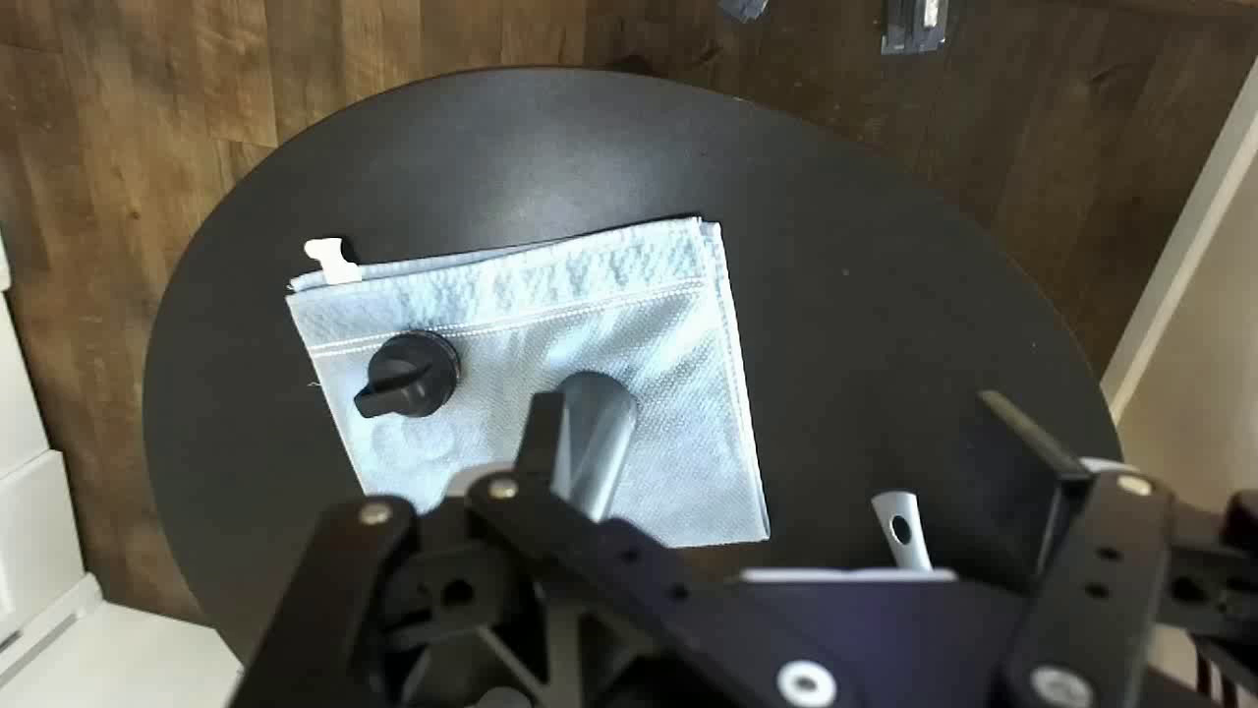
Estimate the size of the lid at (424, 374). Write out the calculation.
Actual size ≈ 7.3 cm
Edge pixels: (367, 374), (458, 374)
Apparent size = 458 − 367 = 91 px
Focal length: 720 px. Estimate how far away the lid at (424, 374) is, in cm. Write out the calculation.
Distance from the camera = focal length × actual size ÷ apparent size = 720 × 7.3 ÷ 91 = 57.8 cm
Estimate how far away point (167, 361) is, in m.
0.72
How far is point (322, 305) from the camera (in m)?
0.64
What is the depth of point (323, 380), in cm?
66.8
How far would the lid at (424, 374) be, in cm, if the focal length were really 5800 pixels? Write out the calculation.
Distance from the camera = focal length × actual size ÷ apparent size = 5800 × 7.3 ÷ 91 = 465.3 cm
